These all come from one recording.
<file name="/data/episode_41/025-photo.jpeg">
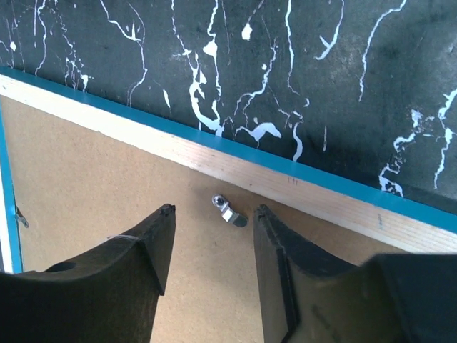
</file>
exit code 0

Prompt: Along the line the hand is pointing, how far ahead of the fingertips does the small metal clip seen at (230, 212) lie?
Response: Around 0.6 centimetres forward.

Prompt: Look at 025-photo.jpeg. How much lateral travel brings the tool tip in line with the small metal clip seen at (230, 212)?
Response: 0.9 centimetres to the right or so.

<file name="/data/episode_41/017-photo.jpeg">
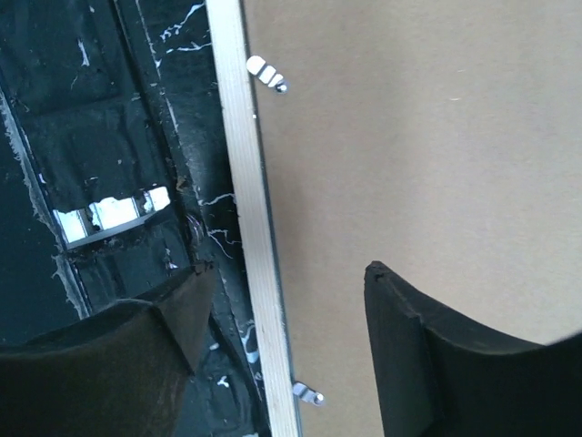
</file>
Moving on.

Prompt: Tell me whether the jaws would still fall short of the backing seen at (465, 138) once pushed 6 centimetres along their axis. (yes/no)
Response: yes

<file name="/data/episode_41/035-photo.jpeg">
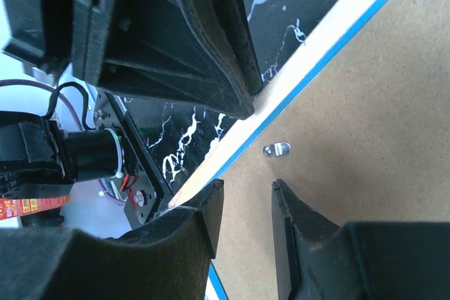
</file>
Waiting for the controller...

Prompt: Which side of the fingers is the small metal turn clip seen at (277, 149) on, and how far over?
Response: 1.9 centimetres to the right, roughly.

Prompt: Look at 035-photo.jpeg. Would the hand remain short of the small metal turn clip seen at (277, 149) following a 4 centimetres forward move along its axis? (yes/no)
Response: no

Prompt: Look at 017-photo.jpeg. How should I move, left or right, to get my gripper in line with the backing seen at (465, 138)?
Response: Hmm, right.

